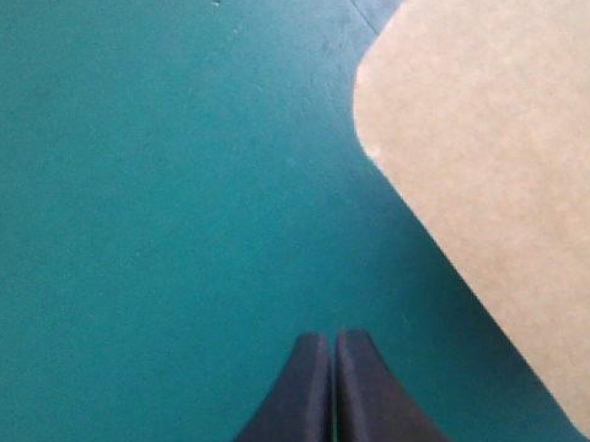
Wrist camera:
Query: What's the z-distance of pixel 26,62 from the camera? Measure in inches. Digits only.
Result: 9.9
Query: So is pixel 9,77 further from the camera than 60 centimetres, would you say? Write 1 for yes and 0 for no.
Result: 0
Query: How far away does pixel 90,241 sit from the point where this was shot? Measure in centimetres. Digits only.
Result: 25.1
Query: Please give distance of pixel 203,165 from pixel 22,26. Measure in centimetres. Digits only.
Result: 9.4
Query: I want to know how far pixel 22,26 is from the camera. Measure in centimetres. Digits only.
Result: 25.1
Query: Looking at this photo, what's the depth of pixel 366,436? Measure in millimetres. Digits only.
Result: 80
